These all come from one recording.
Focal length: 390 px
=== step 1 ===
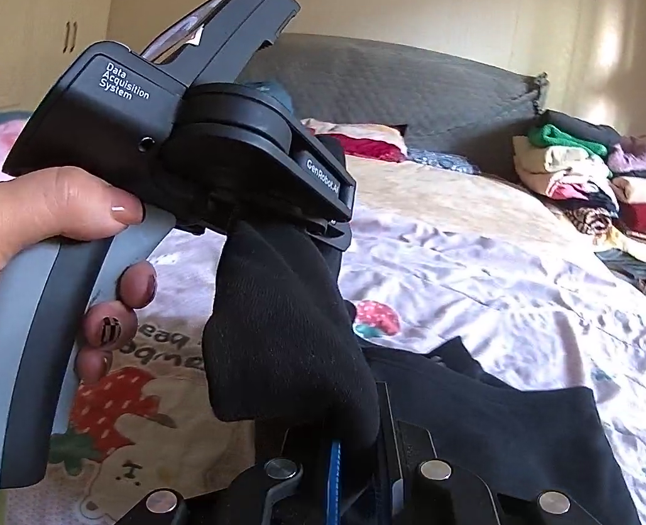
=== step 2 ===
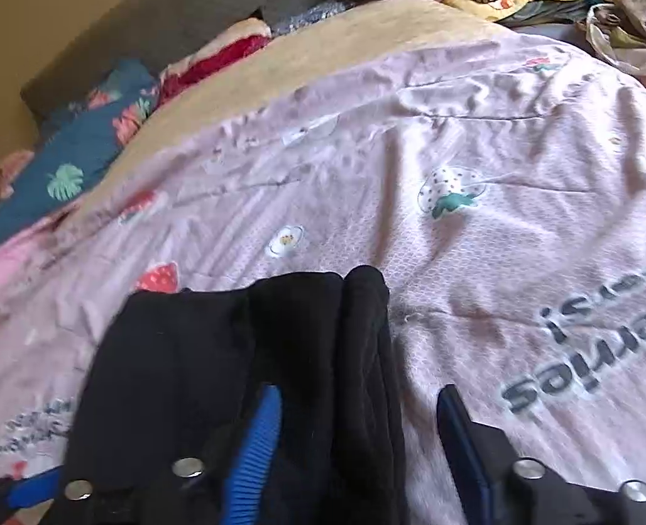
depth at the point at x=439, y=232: 24 cm
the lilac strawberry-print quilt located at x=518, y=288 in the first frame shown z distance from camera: 54 cm
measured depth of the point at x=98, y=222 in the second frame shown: 55 cm
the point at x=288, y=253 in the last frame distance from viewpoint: 30 cm
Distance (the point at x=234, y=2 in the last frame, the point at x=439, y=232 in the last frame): 182 cm
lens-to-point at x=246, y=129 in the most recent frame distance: 54 cm
